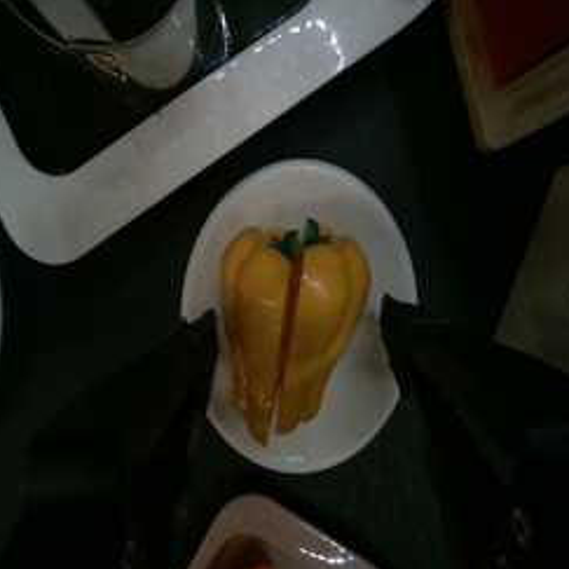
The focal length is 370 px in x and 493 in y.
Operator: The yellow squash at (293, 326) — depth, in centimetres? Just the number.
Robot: 11.9
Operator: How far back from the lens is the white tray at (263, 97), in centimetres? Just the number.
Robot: 12.6
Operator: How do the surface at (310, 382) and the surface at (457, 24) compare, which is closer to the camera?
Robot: surface at (310, 382)
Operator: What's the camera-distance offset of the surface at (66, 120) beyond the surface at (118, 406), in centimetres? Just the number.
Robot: 4.0
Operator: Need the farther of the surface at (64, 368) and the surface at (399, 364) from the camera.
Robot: surface at (64, 368)
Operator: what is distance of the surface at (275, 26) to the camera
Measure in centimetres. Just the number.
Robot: 12.6
